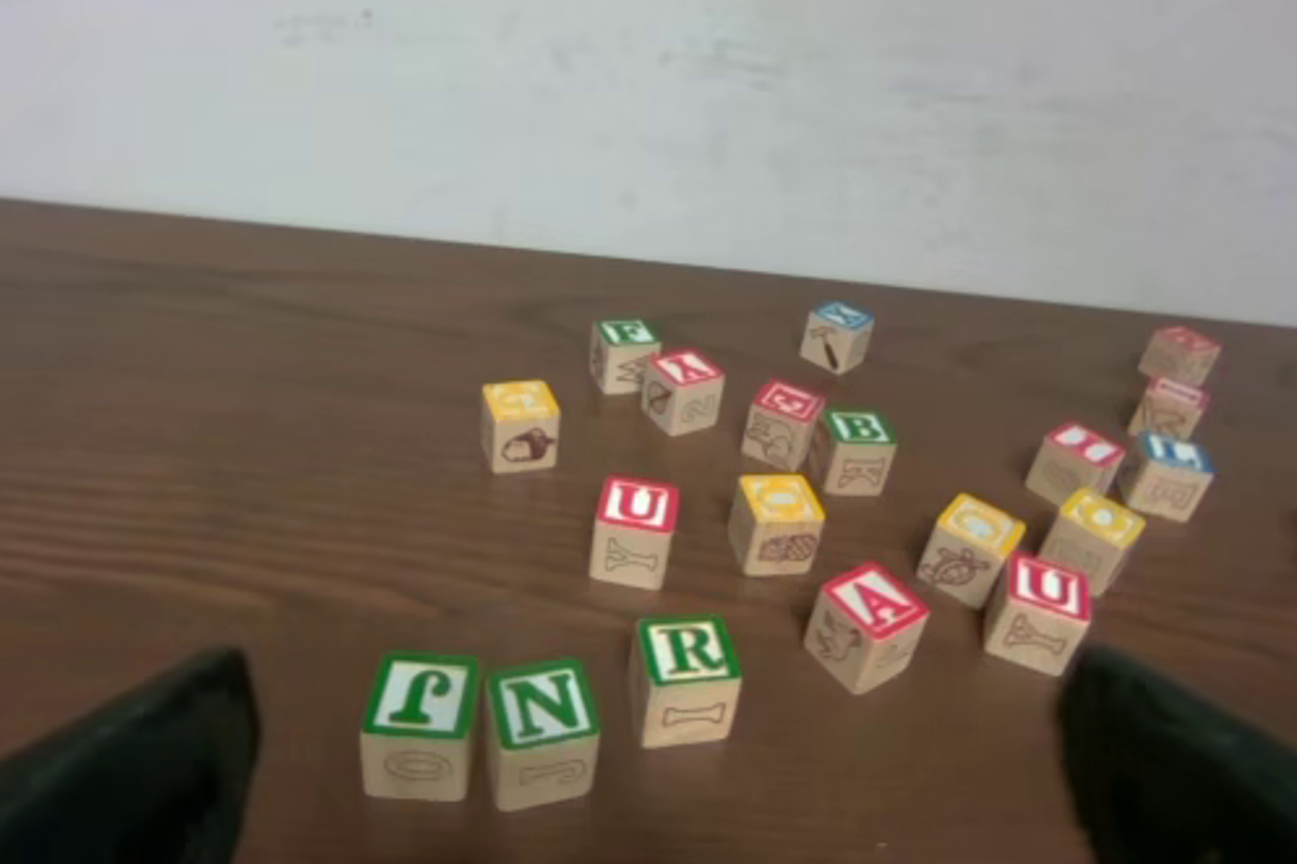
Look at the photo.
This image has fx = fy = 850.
Input: What's the grasp width for the block at [421, 706]?
Output: Around 3.1 centimetres.
Input: The block at [421, 706] is how far from the camera?
Output: Around 24.7 centimetres.
Input: how far away is the green-bordered cube at [687, 672] from the camera in this shot
Output: Around 27.0 centimetres.
